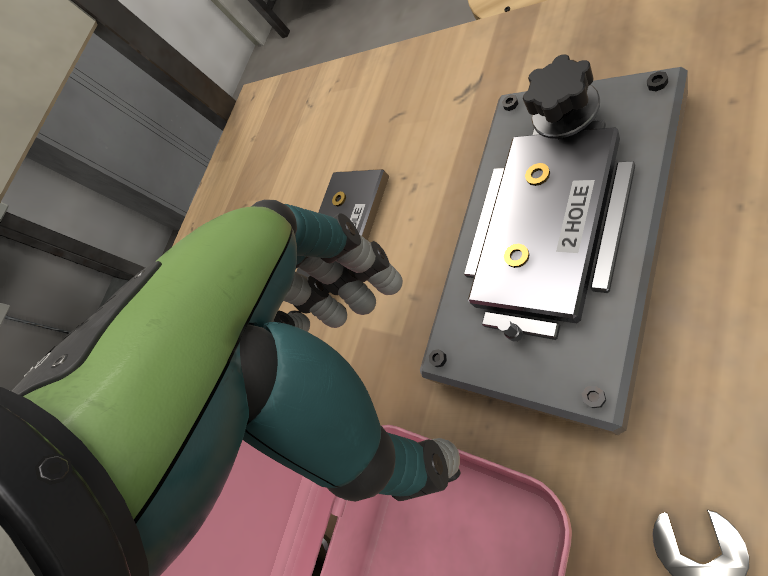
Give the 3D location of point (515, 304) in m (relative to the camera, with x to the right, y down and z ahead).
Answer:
(0.082, 0.010, 0.273)

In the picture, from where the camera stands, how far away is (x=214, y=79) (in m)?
2.649

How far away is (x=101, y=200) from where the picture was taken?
7.379 ft

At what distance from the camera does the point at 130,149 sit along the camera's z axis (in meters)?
1.910

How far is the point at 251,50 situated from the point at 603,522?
3.219 metres

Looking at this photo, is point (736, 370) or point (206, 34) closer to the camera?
point (736, 370)

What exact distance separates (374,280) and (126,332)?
0.431ft

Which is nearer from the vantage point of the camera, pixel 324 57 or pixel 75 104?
pixel 75 104

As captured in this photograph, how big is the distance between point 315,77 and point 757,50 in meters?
0.466

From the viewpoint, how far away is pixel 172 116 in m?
2.034

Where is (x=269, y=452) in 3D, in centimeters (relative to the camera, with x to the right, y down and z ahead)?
(-2.7, 3.9, 10.3)

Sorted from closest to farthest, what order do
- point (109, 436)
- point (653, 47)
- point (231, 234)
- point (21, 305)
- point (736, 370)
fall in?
point (109, 436) → point (231, 234) → point (736, 370) → point (653, 47) → point (21, 305)

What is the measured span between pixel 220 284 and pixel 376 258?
0.105m

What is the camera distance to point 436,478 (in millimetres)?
144

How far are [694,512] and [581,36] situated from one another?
0.361 metres

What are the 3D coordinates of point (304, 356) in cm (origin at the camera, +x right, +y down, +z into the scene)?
(-1.8, 1.6, 10.0)

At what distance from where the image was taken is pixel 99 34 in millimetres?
566

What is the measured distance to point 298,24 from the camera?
102.74 inches

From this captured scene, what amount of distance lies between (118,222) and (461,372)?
2537 mm

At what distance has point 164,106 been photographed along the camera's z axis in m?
2.001

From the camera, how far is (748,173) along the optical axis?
0.878 feet

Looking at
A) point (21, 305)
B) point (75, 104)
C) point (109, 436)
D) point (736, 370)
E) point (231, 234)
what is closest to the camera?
point (109, 436)

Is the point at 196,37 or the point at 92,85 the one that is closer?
the point at 92,85
